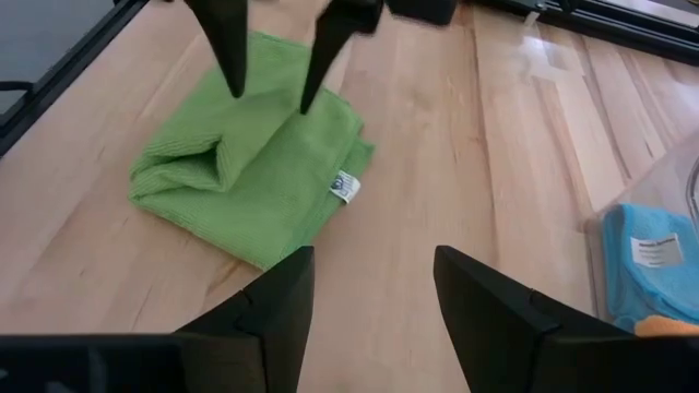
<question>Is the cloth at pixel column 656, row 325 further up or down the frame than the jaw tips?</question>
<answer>In the frame, the cloth at pixel column 656, row 325 appears further down.</answer>
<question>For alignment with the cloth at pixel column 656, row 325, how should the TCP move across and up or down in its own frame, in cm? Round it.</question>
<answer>To center the cloth at pixel column 656, row 325 on the tool axis, the gripper moves 16 cm to the right and 8 cm down.</answer>
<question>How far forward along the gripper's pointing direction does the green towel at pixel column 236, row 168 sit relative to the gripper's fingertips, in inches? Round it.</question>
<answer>To be level with the green towel at pixel column 236, row 168, the gripper must still advance 5 in.</answer>
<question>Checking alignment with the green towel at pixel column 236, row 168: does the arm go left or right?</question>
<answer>Relative to the gripper, the green towel at pixel column 236, row 168 is on the left.</answer>
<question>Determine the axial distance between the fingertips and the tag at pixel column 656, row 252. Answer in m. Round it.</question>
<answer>The fingertips would draw level with the tag at pixel column 656, row 252 after a forward move of 0.12 m.</answer>
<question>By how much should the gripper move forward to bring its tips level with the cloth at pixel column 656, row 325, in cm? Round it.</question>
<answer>The along-axis distance from the fingertips to the cloth at pixel column 656, row 325 works out to 7 cm.</answer>
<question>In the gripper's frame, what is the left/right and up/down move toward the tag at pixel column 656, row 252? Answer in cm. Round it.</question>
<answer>Aligning the claw with the tag at pixel column 656, row 252 in gripper coordinates takes 21 cm to the right and 6 cm down.</answer>
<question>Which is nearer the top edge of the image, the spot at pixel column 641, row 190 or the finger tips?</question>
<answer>The spot at pixel column 641, row 190 is nearer the top of the image than the finger tips.</answer>
